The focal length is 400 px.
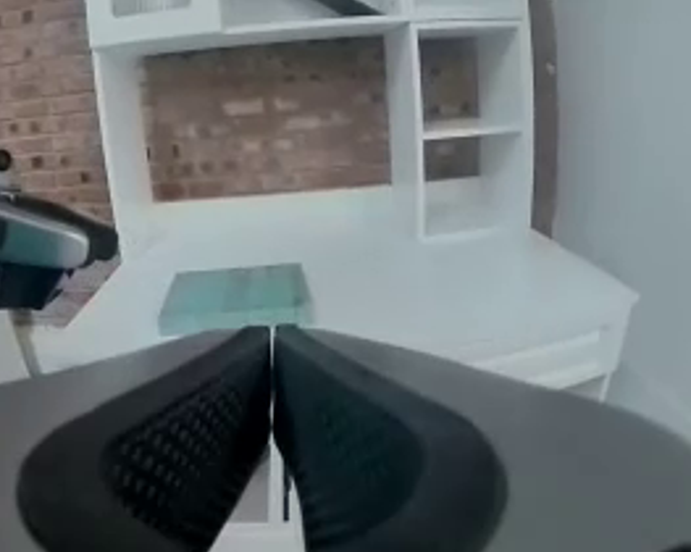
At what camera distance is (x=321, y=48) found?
98.0 cm

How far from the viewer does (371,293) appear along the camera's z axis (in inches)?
30.60

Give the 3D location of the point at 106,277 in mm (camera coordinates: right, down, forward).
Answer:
(-767, 45, 1185)

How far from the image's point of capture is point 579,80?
103.9 centimetres

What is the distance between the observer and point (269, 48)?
95.5 centimetres

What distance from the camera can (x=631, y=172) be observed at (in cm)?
94.0

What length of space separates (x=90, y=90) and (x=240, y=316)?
864 millimetres

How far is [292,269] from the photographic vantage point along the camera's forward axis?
0.780 metres

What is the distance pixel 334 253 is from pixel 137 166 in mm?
546

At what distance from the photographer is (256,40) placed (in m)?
0.791

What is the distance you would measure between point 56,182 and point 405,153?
1060 mm

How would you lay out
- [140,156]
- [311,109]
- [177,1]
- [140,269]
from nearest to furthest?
[177,1] < [140,269] < [140,156] < [311,109]

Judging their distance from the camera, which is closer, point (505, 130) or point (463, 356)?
point (463, 356)

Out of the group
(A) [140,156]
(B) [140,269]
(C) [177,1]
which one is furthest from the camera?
(A) [140,156]

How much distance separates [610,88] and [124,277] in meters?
1.309

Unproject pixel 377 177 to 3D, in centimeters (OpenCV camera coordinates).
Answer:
(10.0, -28.9, 118.1)

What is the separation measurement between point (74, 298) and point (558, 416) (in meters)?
1.470

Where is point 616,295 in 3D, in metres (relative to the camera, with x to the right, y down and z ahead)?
(0.501, 0.064, 0.718)

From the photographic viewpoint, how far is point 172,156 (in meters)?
1.054

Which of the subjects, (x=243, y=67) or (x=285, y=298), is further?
(x=243, y=67)

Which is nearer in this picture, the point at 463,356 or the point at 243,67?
the point at 463,356

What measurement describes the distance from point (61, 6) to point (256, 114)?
698mm

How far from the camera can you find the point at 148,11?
60.9 cm
